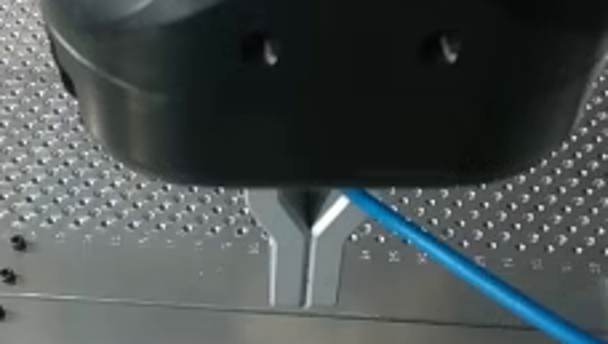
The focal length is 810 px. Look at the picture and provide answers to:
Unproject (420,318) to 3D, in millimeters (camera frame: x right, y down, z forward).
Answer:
(77, 98, 541)

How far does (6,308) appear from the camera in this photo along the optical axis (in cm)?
52.1

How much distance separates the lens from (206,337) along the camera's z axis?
1.694 ft

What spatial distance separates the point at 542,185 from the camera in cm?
64.0

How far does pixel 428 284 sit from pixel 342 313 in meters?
0.066

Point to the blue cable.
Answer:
[524,302]

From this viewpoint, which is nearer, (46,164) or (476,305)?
(476,305)

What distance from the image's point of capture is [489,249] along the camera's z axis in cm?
59.0

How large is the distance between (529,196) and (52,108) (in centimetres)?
38.8

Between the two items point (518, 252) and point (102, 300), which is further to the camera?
point (518, 252)

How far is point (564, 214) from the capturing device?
620mm

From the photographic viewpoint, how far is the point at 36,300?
0.526m

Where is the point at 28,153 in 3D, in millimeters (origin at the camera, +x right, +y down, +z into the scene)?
(-217, -15, 627)

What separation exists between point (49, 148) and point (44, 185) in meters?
0.042

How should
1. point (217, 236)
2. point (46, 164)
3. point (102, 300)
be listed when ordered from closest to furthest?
point (102, 300) < point (217, 236) < point (46, 164)

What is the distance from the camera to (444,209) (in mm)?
616

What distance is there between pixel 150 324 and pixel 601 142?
15.53 inches

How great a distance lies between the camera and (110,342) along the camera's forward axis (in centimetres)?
50.7
